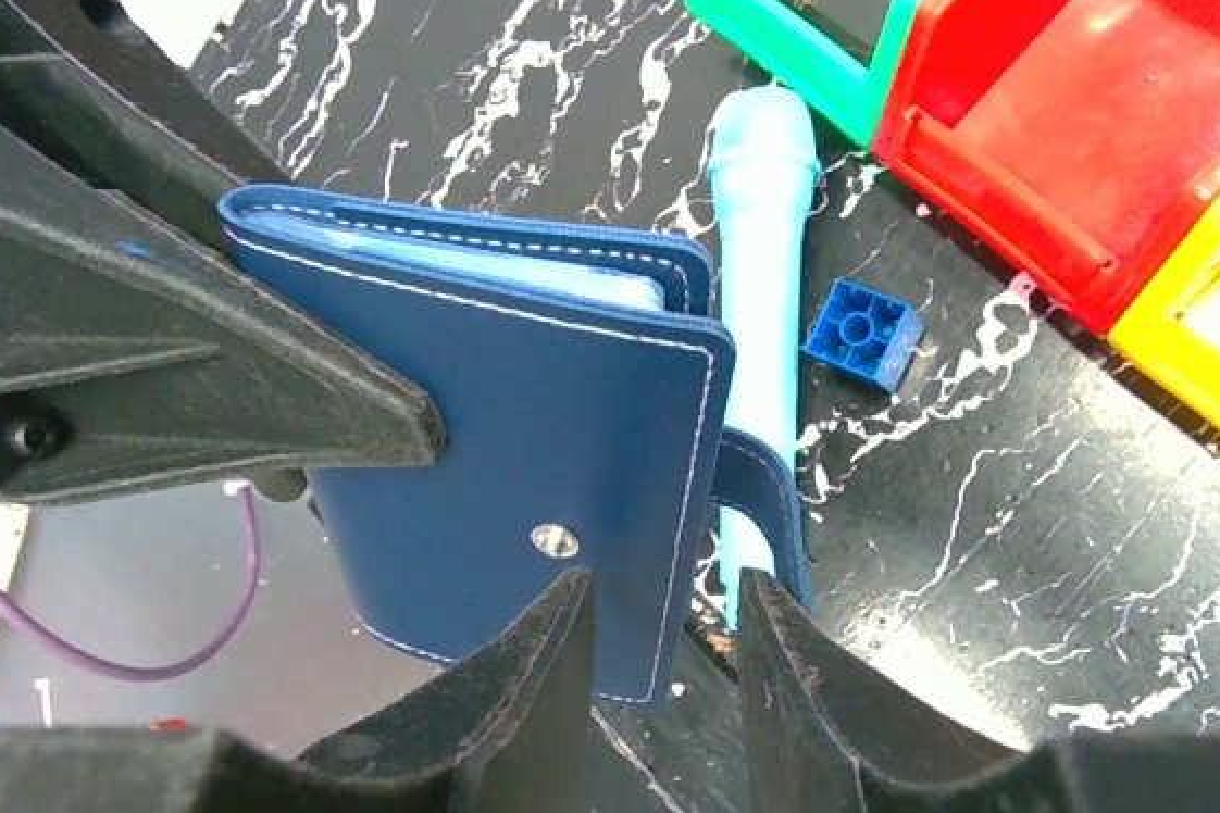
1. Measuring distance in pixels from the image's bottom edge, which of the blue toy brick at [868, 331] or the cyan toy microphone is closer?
the blue toy brick
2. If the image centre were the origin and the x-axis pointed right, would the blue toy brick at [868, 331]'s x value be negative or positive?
positive
